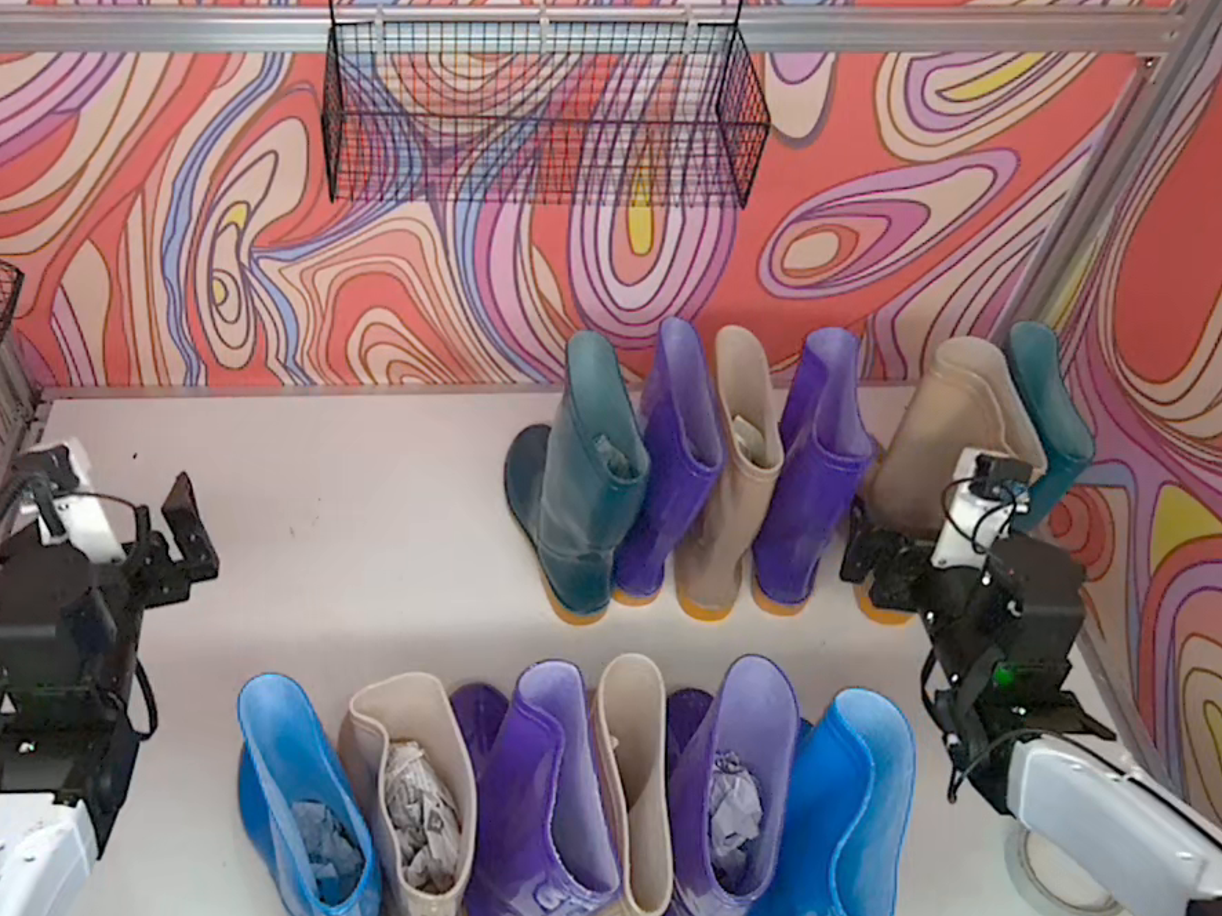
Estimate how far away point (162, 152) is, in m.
1.029
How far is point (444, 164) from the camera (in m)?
1.041
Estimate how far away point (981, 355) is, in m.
0.886
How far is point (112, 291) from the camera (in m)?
1.152
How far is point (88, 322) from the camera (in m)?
1.186
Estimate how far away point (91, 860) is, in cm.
57.1
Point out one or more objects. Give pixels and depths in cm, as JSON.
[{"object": "purple boot", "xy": [537, 764], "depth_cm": 69.0}, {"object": "purple boot", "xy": [730, 752], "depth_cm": 75.4}]
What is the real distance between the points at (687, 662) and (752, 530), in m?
0.240
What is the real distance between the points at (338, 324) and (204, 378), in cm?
19.1
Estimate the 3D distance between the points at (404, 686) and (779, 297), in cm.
73.7
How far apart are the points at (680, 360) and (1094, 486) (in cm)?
51.1
